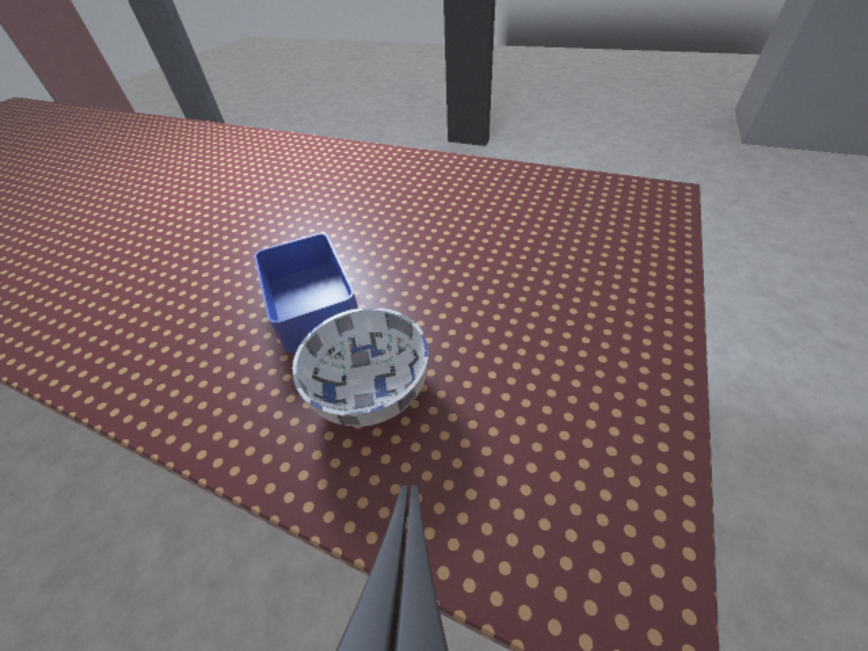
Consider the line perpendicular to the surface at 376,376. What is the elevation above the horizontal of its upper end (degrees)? 90
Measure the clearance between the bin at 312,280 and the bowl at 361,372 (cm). 2.4
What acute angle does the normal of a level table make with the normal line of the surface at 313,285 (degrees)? 0
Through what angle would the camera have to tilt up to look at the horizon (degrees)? 47
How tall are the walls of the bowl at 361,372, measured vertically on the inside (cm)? 5.3
